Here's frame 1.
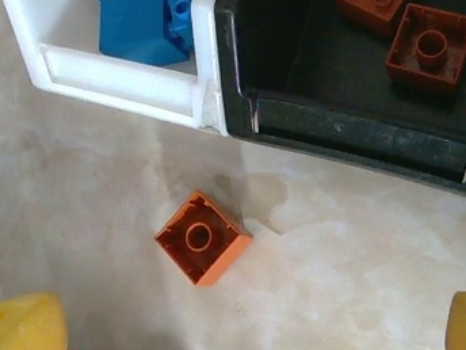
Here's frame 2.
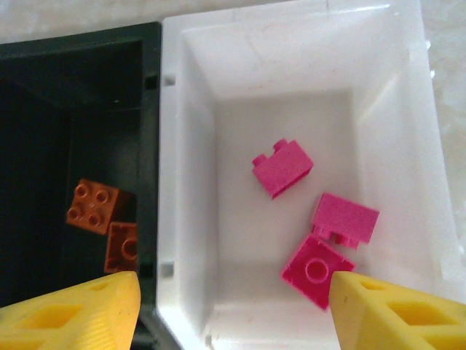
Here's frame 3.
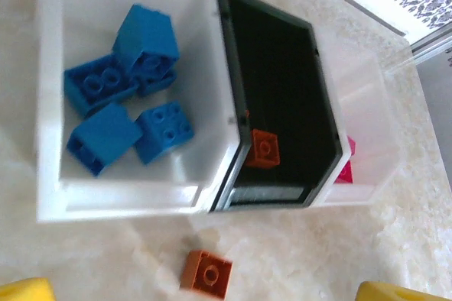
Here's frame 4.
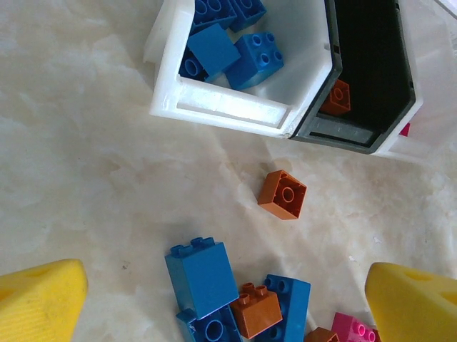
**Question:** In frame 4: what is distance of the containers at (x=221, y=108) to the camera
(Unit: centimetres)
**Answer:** The depth is 20.0 cm.

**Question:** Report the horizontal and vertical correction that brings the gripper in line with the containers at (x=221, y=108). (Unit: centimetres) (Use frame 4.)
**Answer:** 0.3 cm left and 2.5 cm up in the gripper frame.

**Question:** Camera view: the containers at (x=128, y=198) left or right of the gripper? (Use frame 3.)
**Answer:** Going by the photo, left.

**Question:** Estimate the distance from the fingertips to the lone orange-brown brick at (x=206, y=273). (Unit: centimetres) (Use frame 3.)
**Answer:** 14.9 cm.

